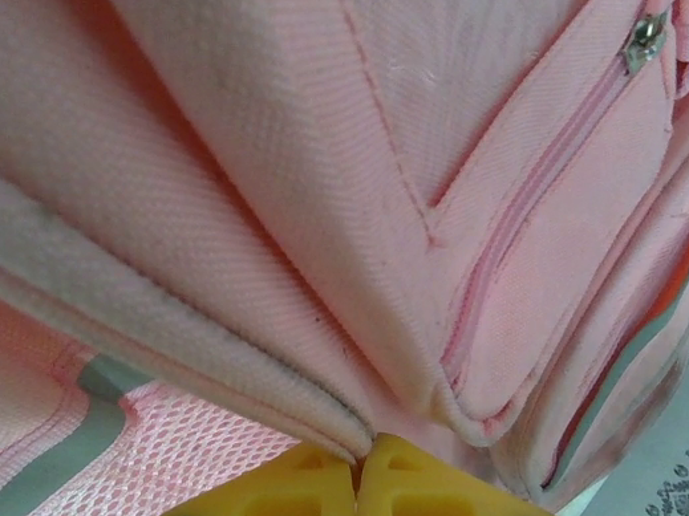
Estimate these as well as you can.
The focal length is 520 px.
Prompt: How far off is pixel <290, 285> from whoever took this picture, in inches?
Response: Approximately 3.0 in

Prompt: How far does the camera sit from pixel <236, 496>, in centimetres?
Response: Approximately 6.9 cm

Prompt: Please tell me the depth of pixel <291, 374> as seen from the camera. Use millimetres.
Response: Approximately 75 mm

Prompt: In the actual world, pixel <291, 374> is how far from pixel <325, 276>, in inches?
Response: Approximately 0.6 in

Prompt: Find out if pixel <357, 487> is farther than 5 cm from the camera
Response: Yep

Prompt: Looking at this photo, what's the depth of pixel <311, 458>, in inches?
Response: Approximately 3.2 in

